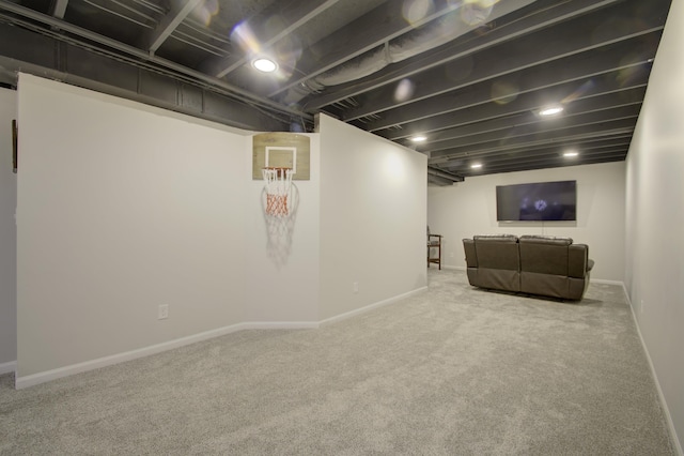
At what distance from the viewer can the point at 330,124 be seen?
11.7 ft

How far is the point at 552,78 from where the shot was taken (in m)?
2.82

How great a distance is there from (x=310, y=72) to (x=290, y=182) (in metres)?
1.15

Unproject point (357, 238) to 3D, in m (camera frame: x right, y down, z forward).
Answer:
(0.20, 0.13, 3.95)

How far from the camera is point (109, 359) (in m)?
2.50

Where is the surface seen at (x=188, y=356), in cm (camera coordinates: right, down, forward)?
(-135, 113, 264)

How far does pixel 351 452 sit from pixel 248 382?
1.00 m

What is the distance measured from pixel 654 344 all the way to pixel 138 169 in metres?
4.41

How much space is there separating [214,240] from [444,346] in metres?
2.53

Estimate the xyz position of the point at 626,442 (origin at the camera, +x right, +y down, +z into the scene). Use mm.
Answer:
(1510, 1136, 1594)

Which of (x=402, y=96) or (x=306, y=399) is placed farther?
(x=402, y=96)

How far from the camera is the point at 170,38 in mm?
2482

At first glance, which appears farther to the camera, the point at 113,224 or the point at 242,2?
the point at 113,224

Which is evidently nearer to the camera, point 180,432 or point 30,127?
point 180,432

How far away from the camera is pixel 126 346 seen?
259 cm

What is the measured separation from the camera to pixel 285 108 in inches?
138

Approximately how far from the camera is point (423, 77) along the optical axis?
311 centimetres

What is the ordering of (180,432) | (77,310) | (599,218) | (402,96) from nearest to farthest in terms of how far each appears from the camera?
(180,432)
(77,310)
(402,96)
(599,218)

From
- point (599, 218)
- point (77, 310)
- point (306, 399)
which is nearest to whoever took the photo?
point (306, 399)

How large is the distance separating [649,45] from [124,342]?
4.92 meters

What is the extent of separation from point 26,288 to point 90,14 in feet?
6.70

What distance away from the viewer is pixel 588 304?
4402 millimetres

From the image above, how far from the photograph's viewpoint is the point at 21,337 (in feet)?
7.12
